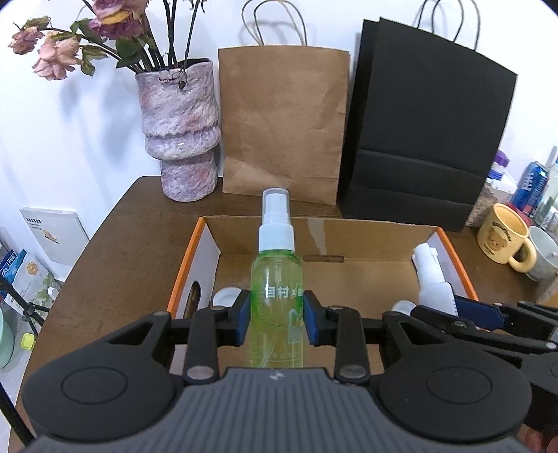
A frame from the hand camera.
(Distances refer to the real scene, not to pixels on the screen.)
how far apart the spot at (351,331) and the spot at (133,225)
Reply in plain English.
I get 0.426 metres.
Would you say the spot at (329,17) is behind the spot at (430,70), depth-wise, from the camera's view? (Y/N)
Y
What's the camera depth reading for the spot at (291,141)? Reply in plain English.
Roughly 0.402 metres from the viewpoint.
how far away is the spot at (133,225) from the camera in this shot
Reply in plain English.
0.404 metres or so.
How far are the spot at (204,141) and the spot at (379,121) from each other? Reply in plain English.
0.266 metres or so.
